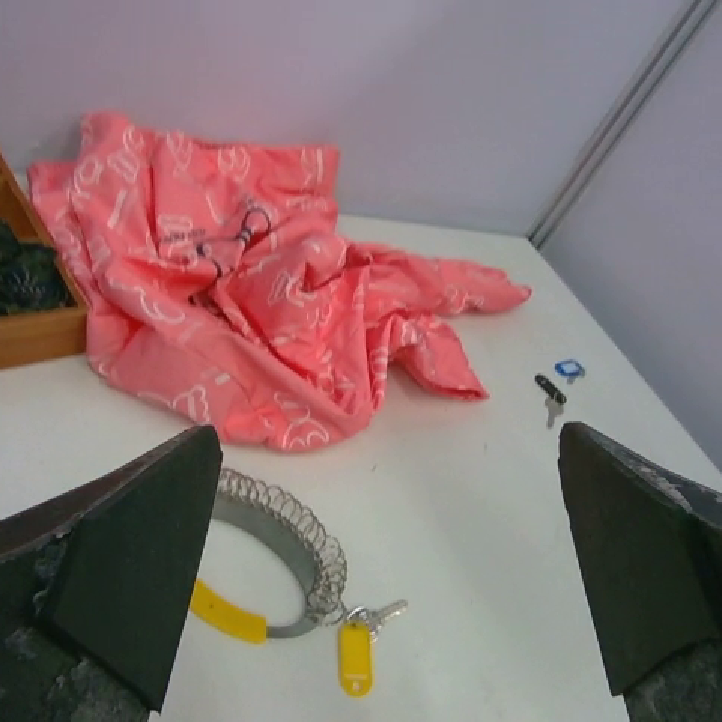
Looking at the image, does the yellow-tagged key at <354, 635> sit to the right of the end effector? Reply YES or NO.
NO
How far are the fingers' ends from the pink cloth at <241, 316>, in cm?
40.8 cm
how far ahead of the gripper tips is the yellow-tagged key at <354, 635> along its axis
I need it in cm.
3.1 cm
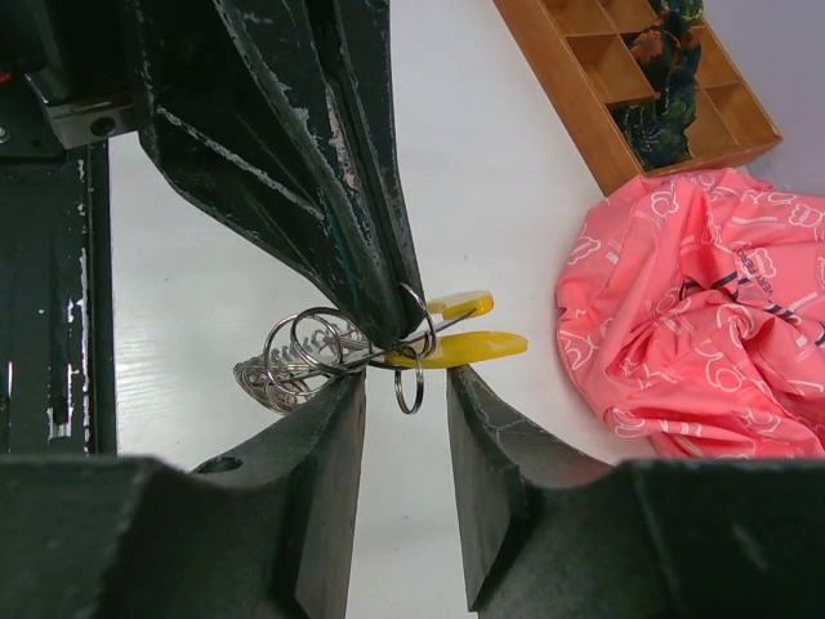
Looking at the image, does the yellow key at <462, 348> sit to the right of the end effector? Reply YES or NO.
YES
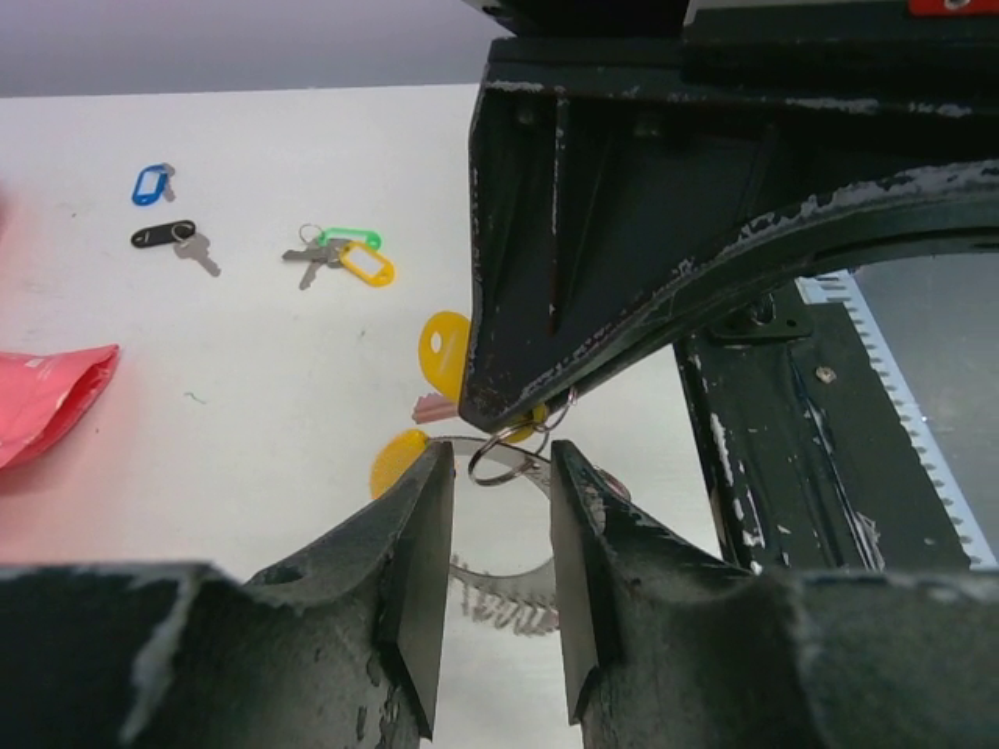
Looking at the image, does the pink cloth at <47, 390> sit to the right of the end effector? Reply YES or NO.
NO
